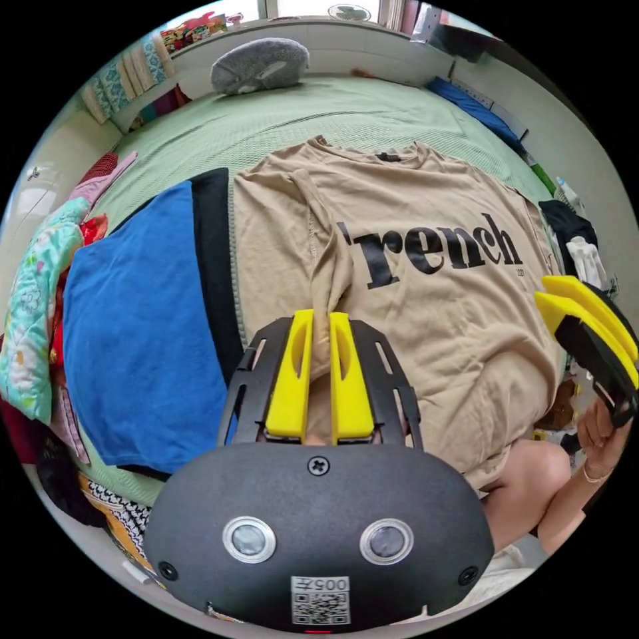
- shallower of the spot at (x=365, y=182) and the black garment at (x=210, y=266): The black garment at (x=210, y=266).
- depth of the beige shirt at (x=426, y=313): 193 millimeters.
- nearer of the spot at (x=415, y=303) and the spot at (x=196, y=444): The spot at (x=196, y=444).
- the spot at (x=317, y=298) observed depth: 183 millimeters.
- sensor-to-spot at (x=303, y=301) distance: 188 millimeters.
